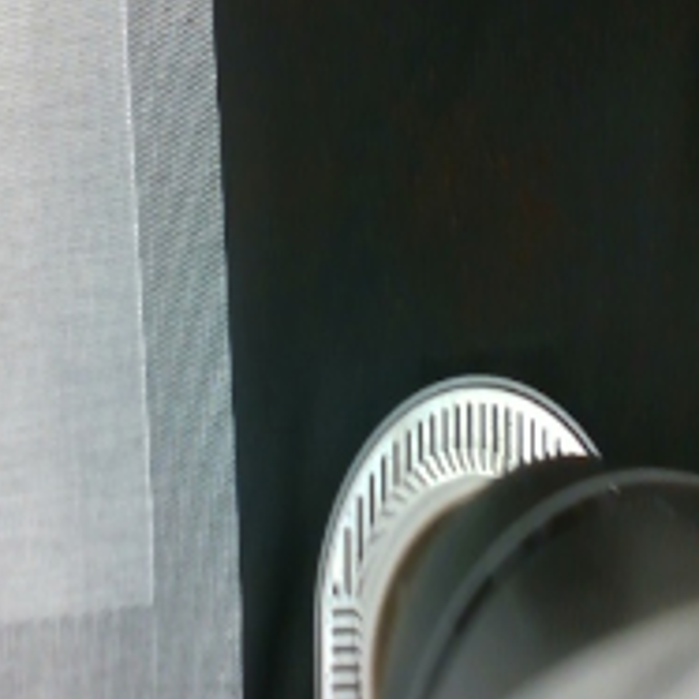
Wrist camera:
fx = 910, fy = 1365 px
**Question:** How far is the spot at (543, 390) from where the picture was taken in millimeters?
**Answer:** about 446 mm

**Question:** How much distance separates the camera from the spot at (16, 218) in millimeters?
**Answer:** about 449 mm

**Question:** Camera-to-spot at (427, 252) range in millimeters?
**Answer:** about 447 mm

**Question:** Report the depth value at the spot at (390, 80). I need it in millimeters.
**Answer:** about 448 mm

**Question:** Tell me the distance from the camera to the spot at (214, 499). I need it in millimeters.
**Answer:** about 447 mm

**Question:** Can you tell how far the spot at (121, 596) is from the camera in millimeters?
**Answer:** about 447 mm

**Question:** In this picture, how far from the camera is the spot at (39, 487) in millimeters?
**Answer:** about 448 mm

